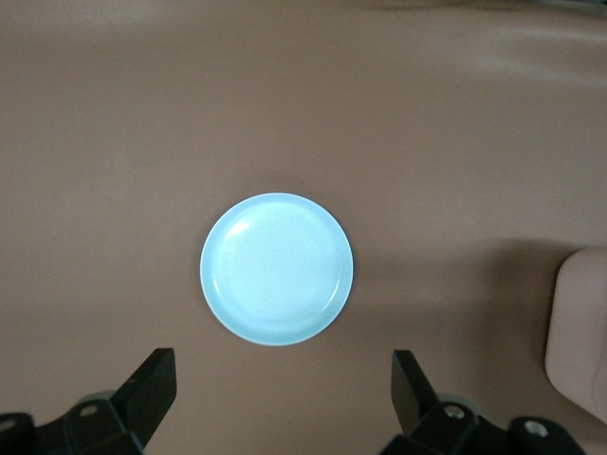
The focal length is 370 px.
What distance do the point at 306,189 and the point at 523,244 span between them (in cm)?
29.7

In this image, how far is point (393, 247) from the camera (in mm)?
476

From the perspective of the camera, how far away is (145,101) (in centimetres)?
45.9

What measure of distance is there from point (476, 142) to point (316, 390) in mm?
385

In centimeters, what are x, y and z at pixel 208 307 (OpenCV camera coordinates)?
(-12.3, 9.5, 46.0)

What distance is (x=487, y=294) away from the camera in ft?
1.585

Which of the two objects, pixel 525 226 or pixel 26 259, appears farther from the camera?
pixel 525 226

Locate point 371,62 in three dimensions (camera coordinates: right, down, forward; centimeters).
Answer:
(8.5, -22.1, 47.8)

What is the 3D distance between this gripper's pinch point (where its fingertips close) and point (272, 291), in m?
0.297

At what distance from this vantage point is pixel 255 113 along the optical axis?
467 mm

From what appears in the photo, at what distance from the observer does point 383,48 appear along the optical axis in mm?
479

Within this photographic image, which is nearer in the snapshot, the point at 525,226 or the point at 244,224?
the point at 244,224

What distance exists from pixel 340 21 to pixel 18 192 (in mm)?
458

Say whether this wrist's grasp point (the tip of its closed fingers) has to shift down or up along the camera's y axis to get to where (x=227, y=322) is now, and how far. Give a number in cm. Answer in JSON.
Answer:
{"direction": "down", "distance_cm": 4.9}

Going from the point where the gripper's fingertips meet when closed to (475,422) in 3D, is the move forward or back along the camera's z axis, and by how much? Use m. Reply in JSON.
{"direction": "back", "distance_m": 0.063}

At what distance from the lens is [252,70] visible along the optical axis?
1.535 ft

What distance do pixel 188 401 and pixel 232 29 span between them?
0.474 metres

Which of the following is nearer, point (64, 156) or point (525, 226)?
point (64, 156)

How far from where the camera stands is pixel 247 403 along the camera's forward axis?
46.1 cm

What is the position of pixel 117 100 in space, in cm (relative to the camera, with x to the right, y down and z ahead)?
(-23.7, -16.5, 45.6)

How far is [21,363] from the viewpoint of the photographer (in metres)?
0.445

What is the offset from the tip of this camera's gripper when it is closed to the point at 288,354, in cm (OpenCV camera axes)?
(-1.2, 9.4, 30.1)

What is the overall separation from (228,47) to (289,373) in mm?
421

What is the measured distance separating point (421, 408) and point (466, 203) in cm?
41.9

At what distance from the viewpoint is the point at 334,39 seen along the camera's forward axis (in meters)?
0.475
